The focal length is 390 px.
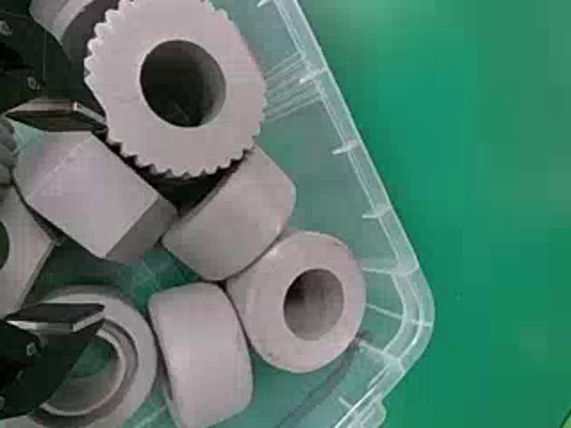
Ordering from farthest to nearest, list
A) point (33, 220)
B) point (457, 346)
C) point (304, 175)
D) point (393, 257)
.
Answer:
point (457, 346)
point (304, 175)
point (393, 257)
point (33, 220)

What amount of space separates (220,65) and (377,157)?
9.84 inches

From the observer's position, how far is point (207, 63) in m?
0.233

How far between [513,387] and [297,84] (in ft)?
1.801

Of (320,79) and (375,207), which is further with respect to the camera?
(375,207)

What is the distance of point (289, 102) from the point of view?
0.249 meters

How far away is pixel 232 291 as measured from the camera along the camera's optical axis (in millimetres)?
262

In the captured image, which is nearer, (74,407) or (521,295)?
(74,407)

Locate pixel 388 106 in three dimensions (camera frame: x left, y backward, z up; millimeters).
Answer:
(-115, -437, 121)

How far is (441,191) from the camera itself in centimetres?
47.8

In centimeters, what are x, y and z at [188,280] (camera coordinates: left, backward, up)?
(8.2, -32.3, -5.7)

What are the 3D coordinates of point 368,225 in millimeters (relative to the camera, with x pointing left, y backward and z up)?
(-55, -261, -8)

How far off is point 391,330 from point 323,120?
0.155 meters

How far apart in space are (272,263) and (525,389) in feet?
1.711

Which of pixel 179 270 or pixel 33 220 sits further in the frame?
pixel 179 270

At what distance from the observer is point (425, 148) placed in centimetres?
46.5

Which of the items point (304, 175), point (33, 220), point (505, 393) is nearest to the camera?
point (33, 220)

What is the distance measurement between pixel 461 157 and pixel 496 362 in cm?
28.5

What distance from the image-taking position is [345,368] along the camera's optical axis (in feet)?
0.909

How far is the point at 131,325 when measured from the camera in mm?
250

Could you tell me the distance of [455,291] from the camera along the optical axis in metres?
0.491

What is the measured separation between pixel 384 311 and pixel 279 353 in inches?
3.55

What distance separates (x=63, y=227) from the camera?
20.1cm
